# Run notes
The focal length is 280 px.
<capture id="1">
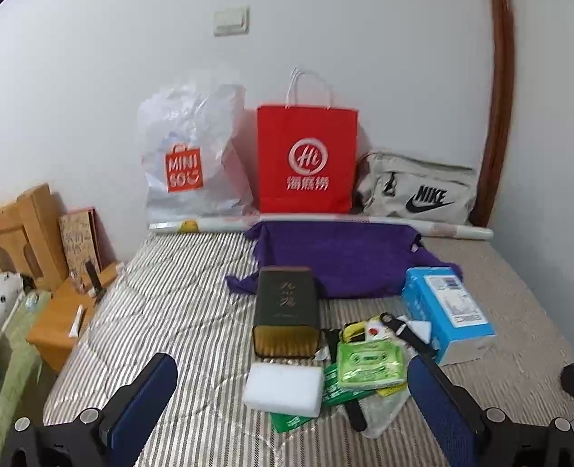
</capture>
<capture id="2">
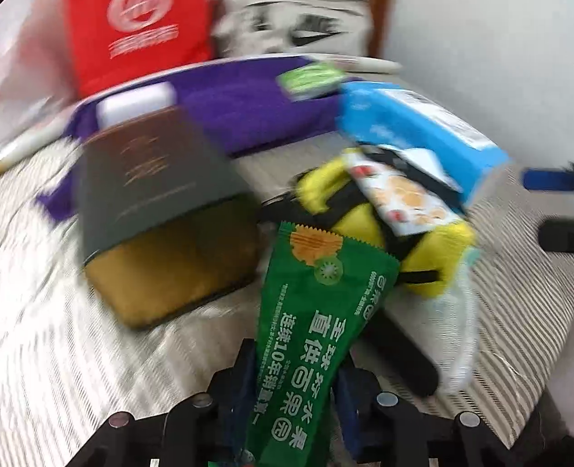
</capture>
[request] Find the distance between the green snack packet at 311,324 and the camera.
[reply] 100 mm.
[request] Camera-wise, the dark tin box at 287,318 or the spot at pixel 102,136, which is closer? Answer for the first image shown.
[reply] The dark tin box at 287,318.
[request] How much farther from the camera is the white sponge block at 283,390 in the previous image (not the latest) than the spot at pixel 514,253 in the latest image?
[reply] 57 mm.
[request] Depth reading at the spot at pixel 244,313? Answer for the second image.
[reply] 138 mm.
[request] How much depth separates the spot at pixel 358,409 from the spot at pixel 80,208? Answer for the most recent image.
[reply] 33 mm.
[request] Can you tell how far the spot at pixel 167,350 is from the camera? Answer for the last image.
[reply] 120 mm.
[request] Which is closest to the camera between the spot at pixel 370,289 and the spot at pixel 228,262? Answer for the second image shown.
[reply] The spot at pixel 370,289.
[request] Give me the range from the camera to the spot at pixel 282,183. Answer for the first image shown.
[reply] 654 mm.
